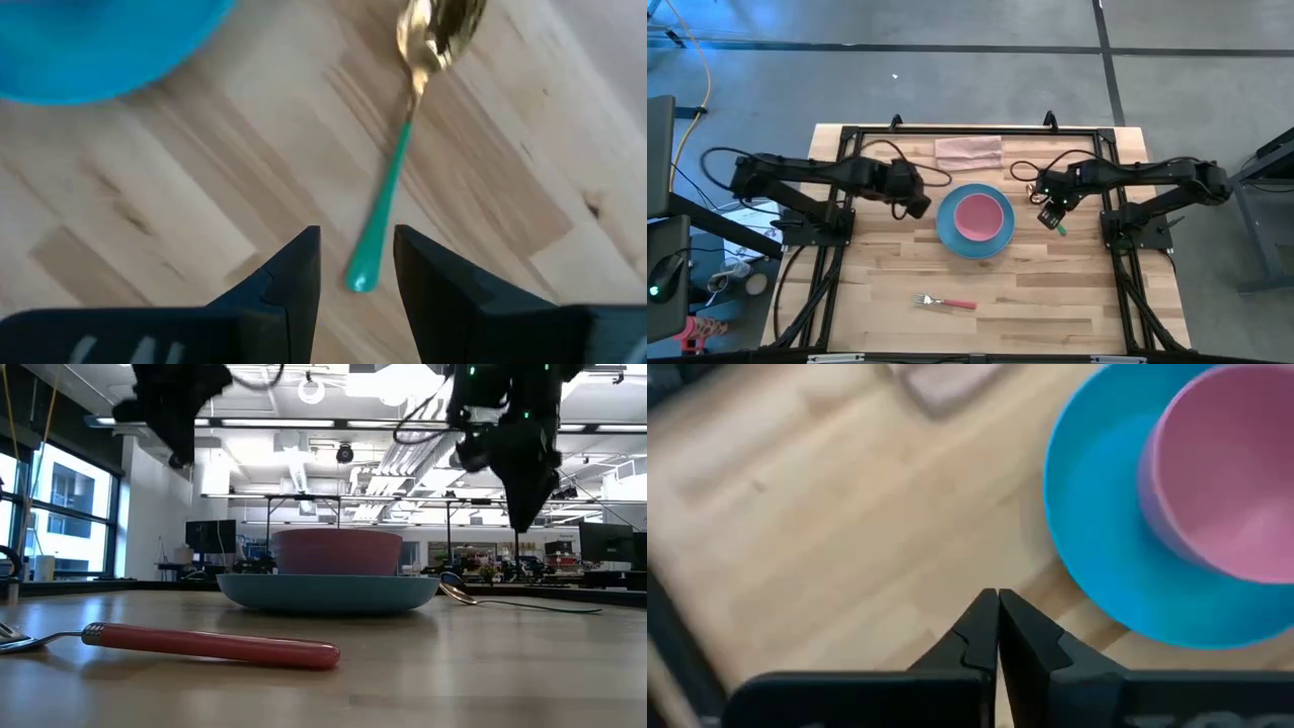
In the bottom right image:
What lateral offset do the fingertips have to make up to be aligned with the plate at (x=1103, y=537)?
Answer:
right 4.1 inches
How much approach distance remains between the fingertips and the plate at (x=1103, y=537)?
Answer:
7.0 inches
